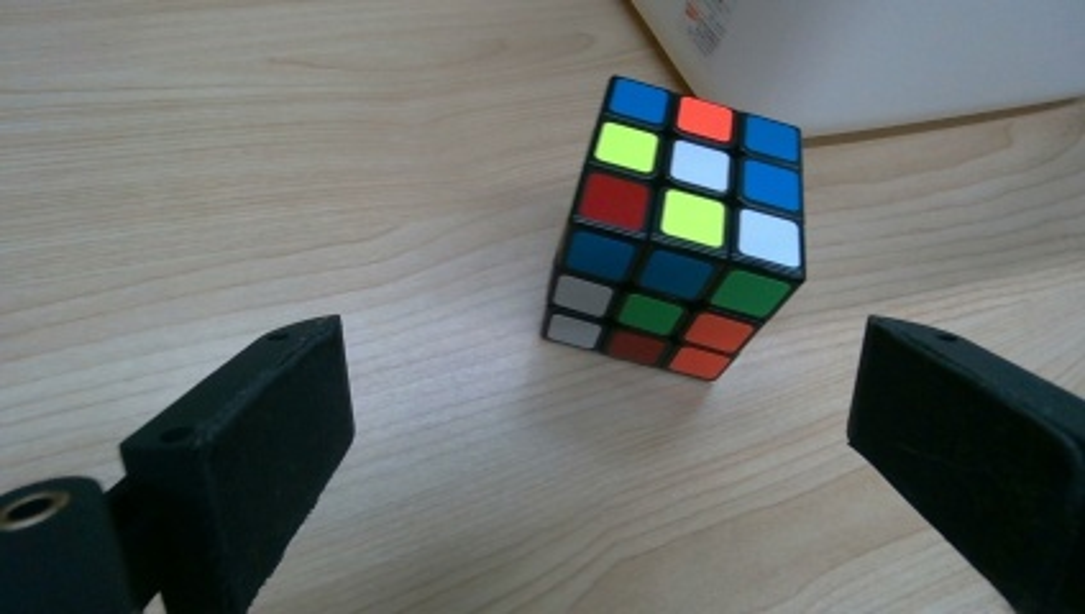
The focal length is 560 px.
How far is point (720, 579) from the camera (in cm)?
14.3
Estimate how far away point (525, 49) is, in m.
0.249
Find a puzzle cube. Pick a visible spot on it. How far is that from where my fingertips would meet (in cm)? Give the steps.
Where the fingertips would meet: pixel (589, 344), depth ≈ 11.4 cm
Puzzle cube: pixel (679, 231), depth ≈ 12.7 cm
Ahead = object depth − fingertip depth = 12.7 − 11.4 = 1.3 cm
Right of the fingertips ≈ 2.2 cm
Down from the fingertips ≈ -2.5 cm
Distance = √(ahead² + right² + down²) = √(1.3² + 2.2² + (-2.5)²) = 3.6 cm
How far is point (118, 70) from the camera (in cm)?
20.8
